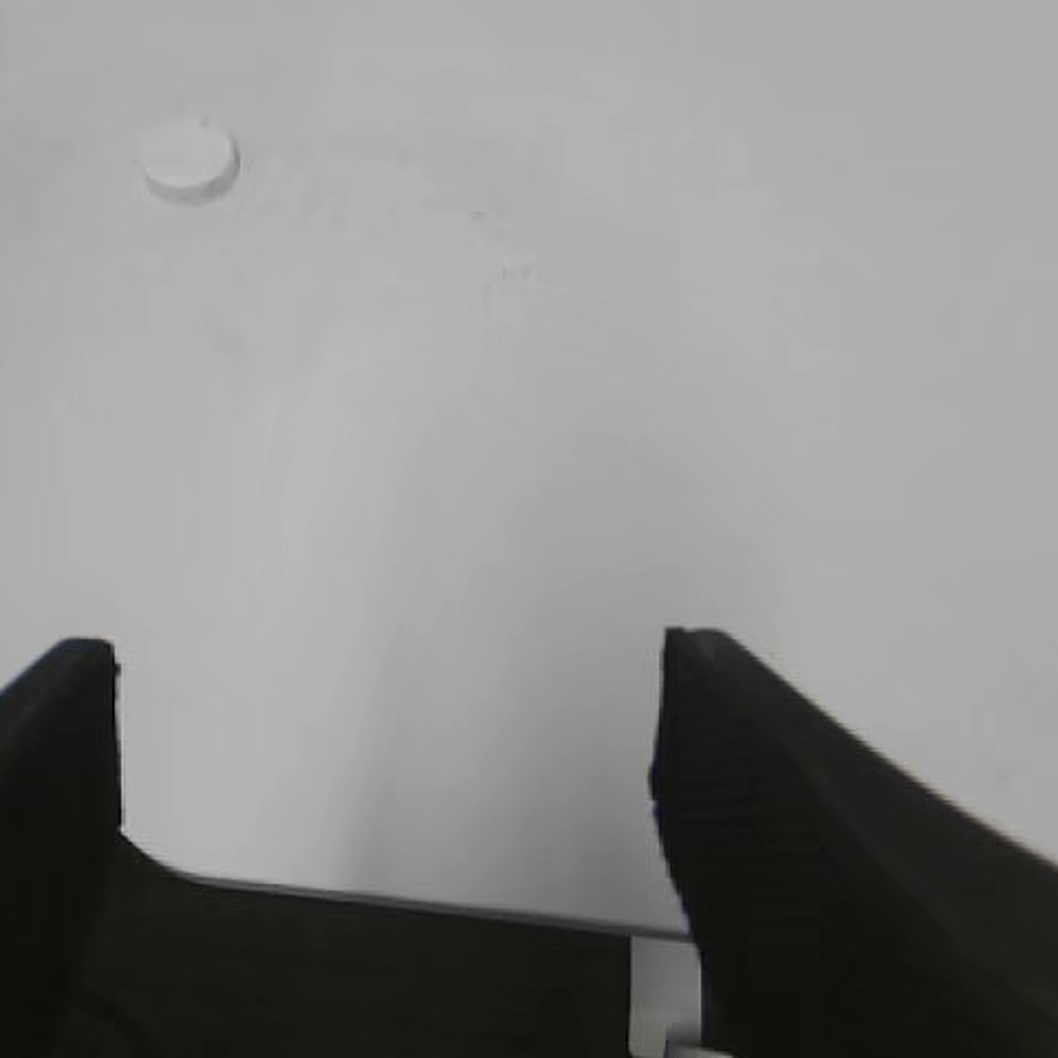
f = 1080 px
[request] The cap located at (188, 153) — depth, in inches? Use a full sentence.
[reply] From the viewpoint of this photo, the cap located at (188, 153) is 18.0 inches away.
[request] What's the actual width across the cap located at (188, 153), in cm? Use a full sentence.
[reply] The cap located at (188, 153) measures 4.0 centimeters across.
